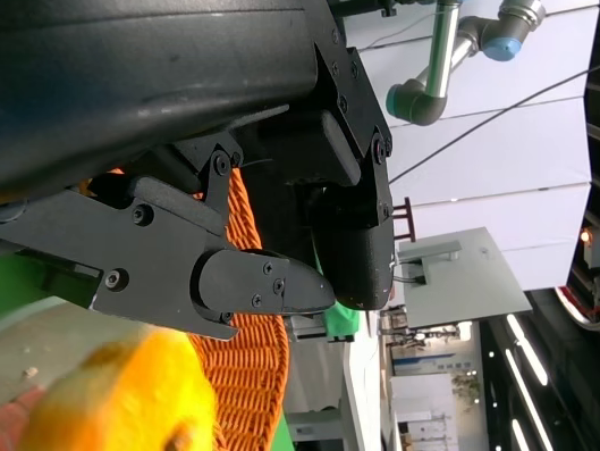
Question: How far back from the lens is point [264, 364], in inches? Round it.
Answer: about 18 inches

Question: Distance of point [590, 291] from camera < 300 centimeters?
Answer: no

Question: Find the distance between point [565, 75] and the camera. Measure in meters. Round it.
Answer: about 1.68 meters

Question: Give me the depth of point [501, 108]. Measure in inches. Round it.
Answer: about 70 inches

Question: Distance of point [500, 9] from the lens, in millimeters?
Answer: about 1402 millimeters

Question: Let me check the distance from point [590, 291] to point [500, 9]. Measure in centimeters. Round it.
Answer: about 413 centimeters

